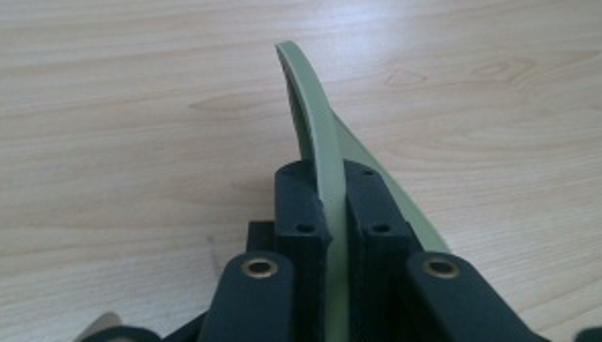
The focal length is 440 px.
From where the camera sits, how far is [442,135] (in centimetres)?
27.1

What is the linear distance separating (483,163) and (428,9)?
5.85 inches

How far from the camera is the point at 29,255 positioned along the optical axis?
18.0cm

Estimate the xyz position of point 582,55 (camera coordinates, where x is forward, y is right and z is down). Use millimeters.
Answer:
(354, 219, -90)

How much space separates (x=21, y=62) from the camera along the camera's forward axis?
0.238m

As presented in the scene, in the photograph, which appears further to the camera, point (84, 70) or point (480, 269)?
point (84, 70)

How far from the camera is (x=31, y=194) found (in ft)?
0.643

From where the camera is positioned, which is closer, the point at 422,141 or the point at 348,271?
the point at 348,271

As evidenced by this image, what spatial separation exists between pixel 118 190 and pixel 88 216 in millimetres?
19

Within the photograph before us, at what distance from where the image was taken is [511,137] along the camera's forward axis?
0.283 meters

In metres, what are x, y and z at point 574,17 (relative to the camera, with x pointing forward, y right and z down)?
(0.387, 0.233, -0.131)

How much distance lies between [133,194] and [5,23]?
0.145 meters

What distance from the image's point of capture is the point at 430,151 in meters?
0.262

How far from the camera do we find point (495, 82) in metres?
0.313

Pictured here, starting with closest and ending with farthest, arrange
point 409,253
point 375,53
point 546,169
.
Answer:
point 409,253
point 546,169
point 375,53

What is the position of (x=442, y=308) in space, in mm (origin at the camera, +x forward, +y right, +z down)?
(65, 20, 20)

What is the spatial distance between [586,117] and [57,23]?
0.351m

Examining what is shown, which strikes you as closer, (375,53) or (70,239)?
(70,239)

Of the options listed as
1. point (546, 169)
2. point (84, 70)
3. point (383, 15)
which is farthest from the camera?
point (383, 15)

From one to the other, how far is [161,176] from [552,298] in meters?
0.201

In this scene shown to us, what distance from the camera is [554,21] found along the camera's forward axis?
0.378 m

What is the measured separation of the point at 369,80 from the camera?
0.287 metres

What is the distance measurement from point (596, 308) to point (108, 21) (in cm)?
31.5
